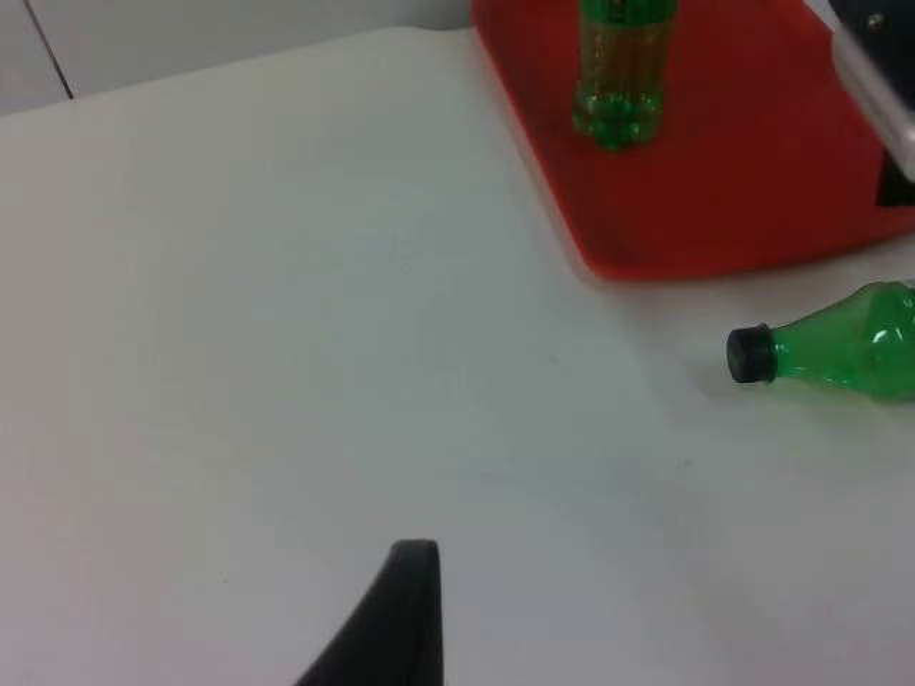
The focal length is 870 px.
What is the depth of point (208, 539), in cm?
44.5
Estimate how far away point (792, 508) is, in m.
0.438
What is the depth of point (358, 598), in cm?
42.0
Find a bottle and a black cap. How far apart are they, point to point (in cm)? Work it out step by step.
Bottle: at (624, 32), depth ≈ 54.9 cm
Black cap: at (751, 346), depth ≈ 45.5 cm
Difference across the image ≈ 20.3 cm
Depth difference = 54.9 - 45.5 = 9.4 cm
Distance = √(difference across the image² + depth difference²) = √(20.3² + 9.4²) = 22.4 cm
